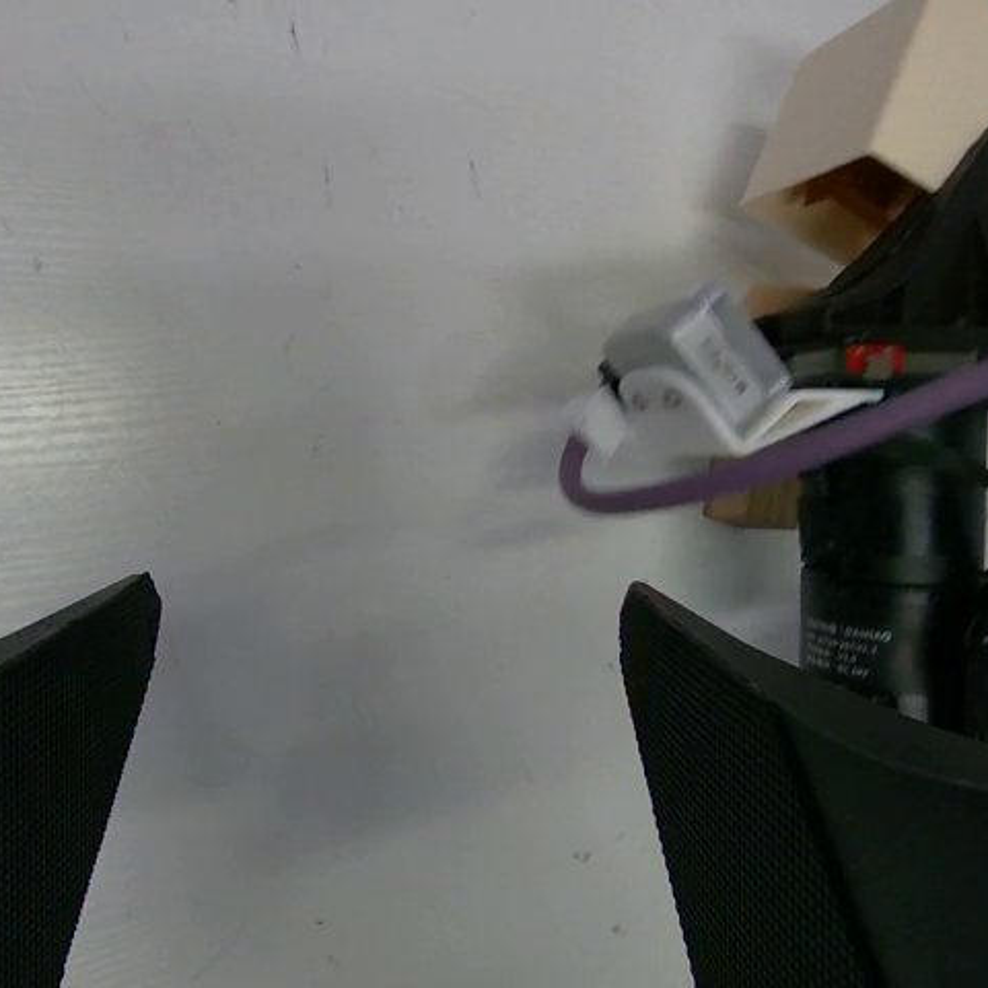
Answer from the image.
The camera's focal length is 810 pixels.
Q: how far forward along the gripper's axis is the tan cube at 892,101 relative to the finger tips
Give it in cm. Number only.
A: 19.6
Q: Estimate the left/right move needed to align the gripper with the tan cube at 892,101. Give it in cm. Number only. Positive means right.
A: +16.5
